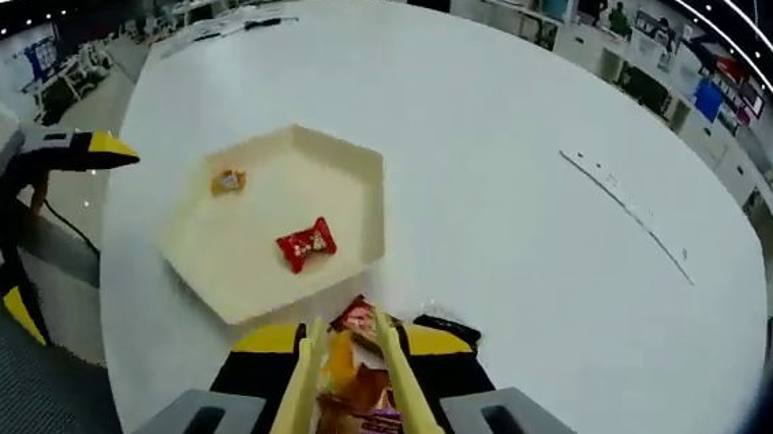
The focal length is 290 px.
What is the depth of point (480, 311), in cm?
19.5
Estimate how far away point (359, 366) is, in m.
0.162
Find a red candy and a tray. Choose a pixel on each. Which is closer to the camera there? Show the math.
Red candy: pixel (314, 240), depth ≈ 22.3 cm
Tray: pixel (306, 174), depth ≈ 30.1 cm
Comparison: 22.3 < 30.1
Answer: red candy
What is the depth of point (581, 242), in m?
0.228
